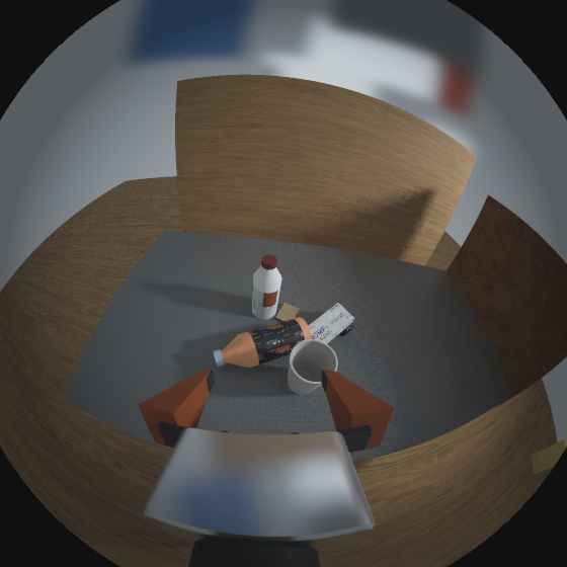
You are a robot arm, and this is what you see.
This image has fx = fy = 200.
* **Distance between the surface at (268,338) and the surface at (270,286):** 10.2 cm
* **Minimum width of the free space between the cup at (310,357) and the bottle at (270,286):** 12.6 cm
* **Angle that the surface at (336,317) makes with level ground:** 19 degrees
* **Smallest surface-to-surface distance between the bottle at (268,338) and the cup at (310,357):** 2.2 cm
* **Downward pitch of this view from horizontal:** 43 degrees
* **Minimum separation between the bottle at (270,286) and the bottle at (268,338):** 4.4 cm
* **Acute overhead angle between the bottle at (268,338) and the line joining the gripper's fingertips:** 23 degrees
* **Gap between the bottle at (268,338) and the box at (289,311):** 1.6 cm
